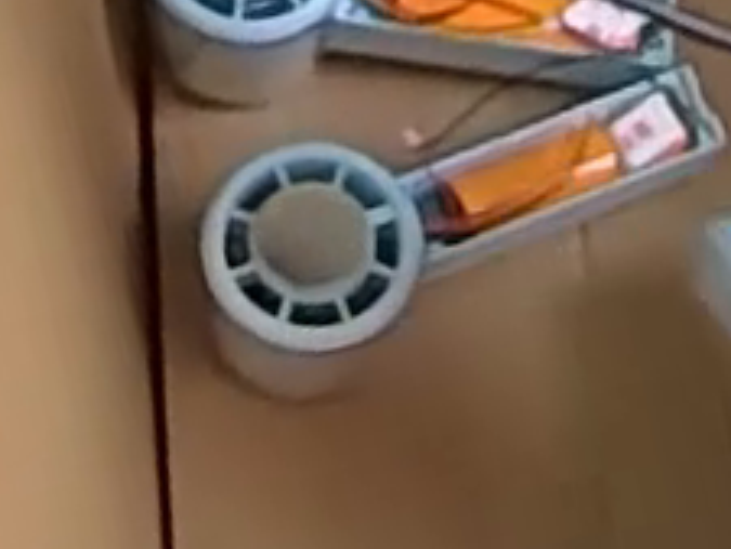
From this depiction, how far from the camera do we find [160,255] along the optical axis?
2.048 feet

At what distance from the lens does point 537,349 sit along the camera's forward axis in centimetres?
62.1

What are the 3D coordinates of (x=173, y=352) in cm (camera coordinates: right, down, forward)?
(-5.5, 2.2, 61.0)

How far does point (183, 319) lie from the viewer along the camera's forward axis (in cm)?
61.4

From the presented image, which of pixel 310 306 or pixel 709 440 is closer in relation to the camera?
pixel 310 306

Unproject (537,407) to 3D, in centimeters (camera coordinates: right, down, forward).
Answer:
(5.0, 3.9, 61.7)

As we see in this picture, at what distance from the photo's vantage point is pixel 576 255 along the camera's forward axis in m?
0.624

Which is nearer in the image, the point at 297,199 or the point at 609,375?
the point at 297,199

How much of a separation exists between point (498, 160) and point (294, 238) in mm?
66

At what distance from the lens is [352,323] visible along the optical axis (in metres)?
0.554

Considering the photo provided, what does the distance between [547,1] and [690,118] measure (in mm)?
53

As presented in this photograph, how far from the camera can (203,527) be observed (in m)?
0.598

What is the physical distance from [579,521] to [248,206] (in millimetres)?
137

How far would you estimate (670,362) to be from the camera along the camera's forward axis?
2.022 ft

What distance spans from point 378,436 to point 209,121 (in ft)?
0.347

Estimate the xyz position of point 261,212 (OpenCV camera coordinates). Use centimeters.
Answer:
(-2.7, -1.6, 55.6)

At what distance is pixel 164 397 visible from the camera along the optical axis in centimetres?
60.6

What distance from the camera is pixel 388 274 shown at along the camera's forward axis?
55.7 cm

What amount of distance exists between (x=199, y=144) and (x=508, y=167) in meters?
0.098

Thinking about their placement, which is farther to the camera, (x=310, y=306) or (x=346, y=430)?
(x=346, y=430)

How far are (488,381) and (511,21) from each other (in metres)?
0.106
